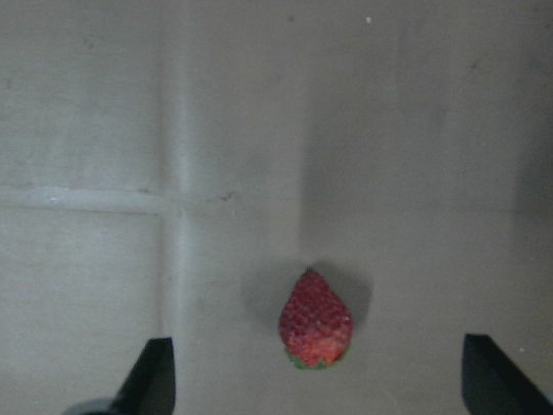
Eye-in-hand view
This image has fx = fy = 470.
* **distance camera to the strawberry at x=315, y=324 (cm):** 19
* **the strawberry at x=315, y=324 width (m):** 0.03
